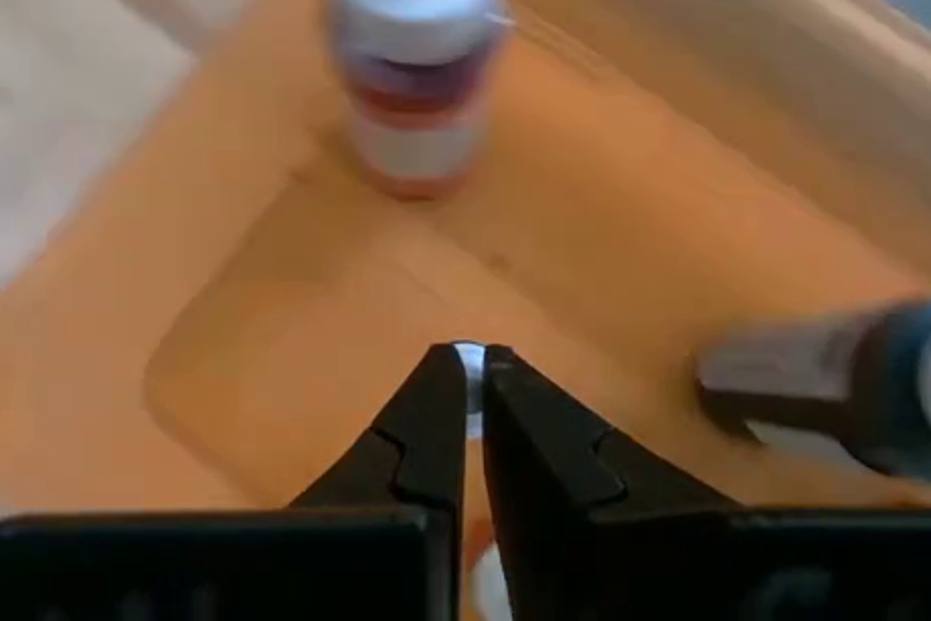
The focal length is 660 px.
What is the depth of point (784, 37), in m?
0.180
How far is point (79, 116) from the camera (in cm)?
20.0
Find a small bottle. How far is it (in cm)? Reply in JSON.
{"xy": [899, 389], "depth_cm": 10.9}
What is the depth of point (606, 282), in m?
0.190
